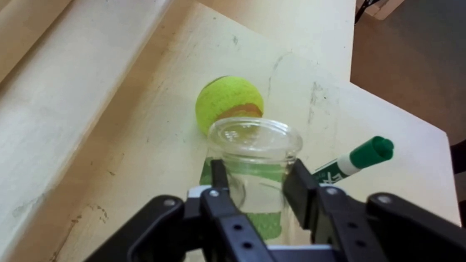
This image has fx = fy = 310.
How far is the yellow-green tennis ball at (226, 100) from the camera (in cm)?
27.7
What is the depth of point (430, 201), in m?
0.36
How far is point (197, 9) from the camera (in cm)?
38.6
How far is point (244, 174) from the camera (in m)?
0.17
